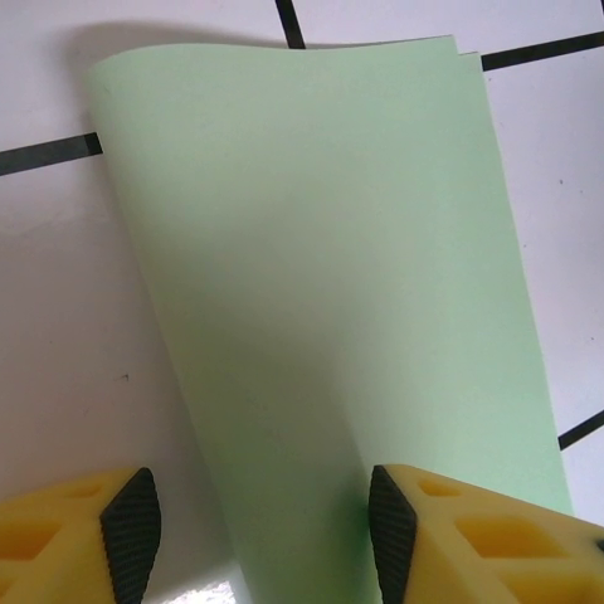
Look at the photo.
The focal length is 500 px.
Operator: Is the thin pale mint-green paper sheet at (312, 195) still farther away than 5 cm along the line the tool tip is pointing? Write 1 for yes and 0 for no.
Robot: 0
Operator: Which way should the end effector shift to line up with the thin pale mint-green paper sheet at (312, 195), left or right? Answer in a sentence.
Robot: In this image, the thin pale mint-green paper sheet at (312, 195) sits on the gripper's right.
